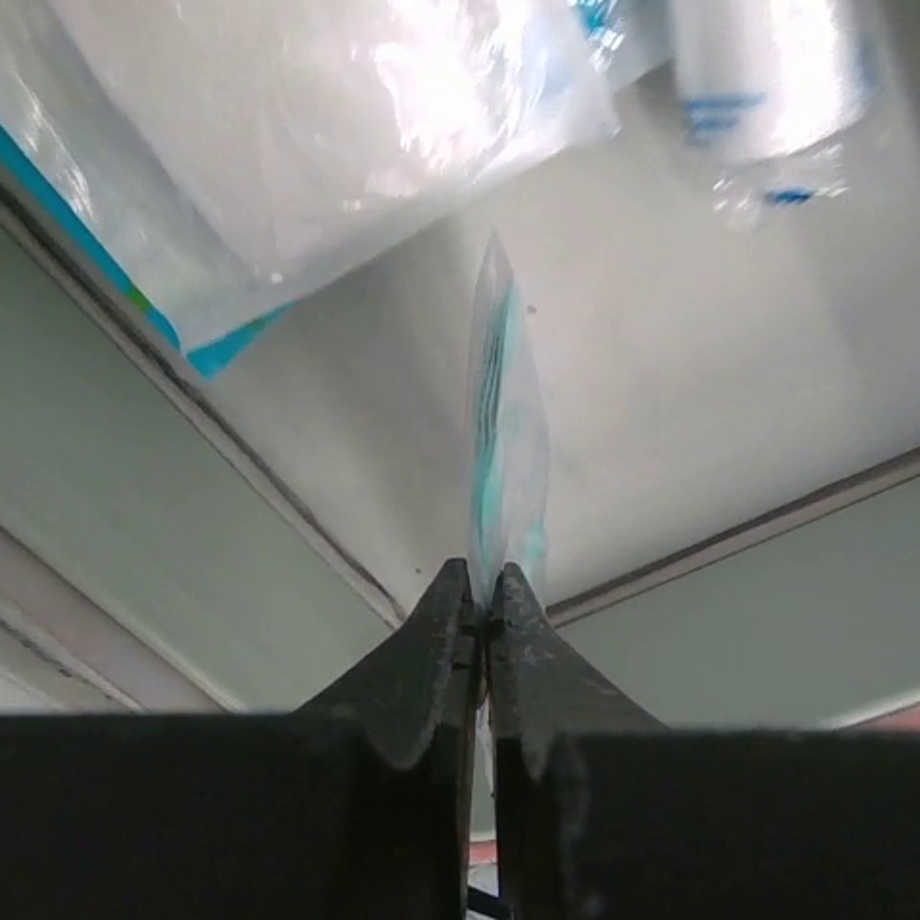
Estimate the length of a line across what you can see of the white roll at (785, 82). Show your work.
Actual span ≈ 3.6 cm
Edges: (677, 82), (869, 82)
Span in the image = 869 - 677 = 192 px
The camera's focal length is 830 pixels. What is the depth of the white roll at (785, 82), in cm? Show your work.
Depth = focal length * actual span / span in the image = 830 * 3.6 / 192 = 15.6 cm
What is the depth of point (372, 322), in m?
0.223
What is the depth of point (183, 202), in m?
0.167
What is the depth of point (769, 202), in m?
0.180
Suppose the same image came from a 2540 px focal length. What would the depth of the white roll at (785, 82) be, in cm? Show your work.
Depth = focal length * actual span / span in the image = 2540 * 3.6 / 192 = 47.6 cm
